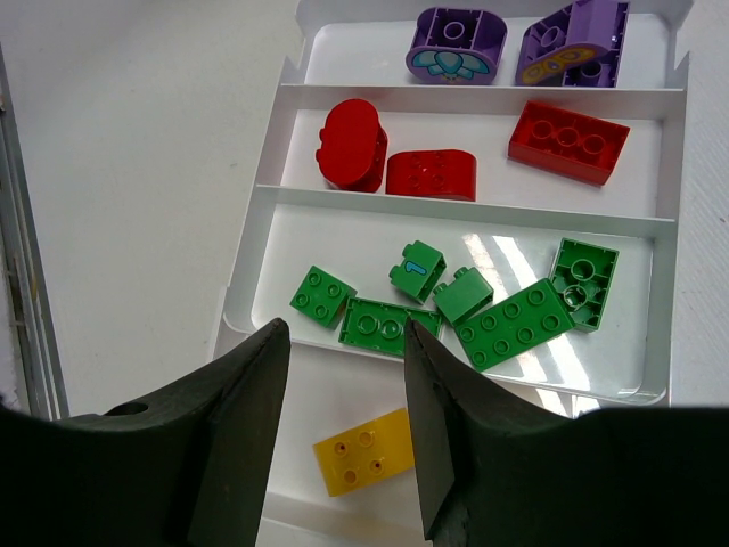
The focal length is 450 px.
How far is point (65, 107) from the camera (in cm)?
43.3
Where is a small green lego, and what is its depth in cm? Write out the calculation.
Position in the image: (459, 299)
Edges: (440, 310), (483, 279)
Size in the image = √((483 − 440)² + (310 − 279)²) = 53 px
True size ≈ 3.1 cm
Distance from the camera = focal length × true size / size in the image = 450 × 3.1 / 53 = 26.3 cm
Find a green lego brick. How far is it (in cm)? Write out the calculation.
Position in the image: (532, 316)
Edges: (466, 351), (561, 301)
Size in the image = √((561 − 466)² + (351 − 301)²) = 107 px
True size ≈ 6.3 cm
Distance from the camera = focal length × true size / size in the image = 450 × 6.3 / 107 = 26.5 cm
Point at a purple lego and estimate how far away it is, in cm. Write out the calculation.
Position in the image: (457, 46)
Edges: (412, 43), (501, 49)
Size in the image = √((501 − 412)² + (49 − 43)²) = 89 px
True size ≈ 6.1 cm
Distance from the camera = focal length × true size / size in the image = 450 × 6.1 / 89 = 30.8 cm
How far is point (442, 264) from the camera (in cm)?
28.4
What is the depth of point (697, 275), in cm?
26.5
